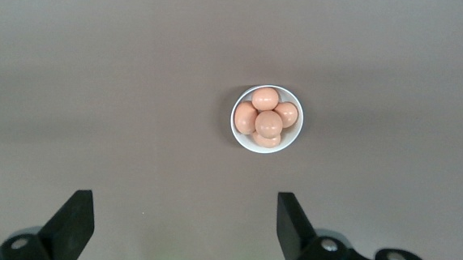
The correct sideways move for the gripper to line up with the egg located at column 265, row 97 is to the right.
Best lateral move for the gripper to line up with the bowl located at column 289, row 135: right.
